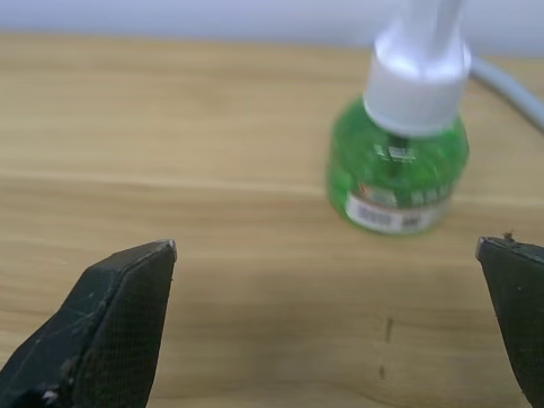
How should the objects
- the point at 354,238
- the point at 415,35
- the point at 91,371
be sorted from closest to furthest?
the point at 91,371
the point at 415,35
the point at 354,238

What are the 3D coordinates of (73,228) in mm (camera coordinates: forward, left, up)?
(161, 71, -9)

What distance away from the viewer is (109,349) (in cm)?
6.7

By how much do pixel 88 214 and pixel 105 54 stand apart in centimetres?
11.3

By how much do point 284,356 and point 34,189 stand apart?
120mm

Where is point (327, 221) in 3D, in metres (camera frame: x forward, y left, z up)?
(0.155, -0.019, -0.006)

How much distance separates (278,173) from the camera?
0.17 metres

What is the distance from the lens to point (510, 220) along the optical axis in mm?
150

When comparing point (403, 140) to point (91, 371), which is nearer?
point (91, 371)

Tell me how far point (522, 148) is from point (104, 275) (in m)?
0.17

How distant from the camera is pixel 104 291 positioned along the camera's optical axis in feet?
0.23

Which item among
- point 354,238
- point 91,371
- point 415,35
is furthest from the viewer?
point 354,238

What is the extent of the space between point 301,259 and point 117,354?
82mm

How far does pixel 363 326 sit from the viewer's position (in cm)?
12.6

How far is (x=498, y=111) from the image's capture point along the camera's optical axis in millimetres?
195

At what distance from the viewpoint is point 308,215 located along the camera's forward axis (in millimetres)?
157

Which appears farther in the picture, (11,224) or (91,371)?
(11,224)

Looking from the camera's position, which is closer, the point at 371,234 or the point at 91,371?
the point at 91,371

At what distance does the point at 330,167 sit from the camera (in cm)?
15.5

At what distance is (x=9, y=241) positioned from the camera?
0.520 feet

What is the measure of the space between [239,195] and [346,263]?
0.161ft

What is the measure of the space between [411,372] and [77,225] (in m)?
0.12

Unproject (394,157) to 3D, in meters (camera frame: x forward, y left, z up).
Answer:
(0.133, -0.037, 0.014)
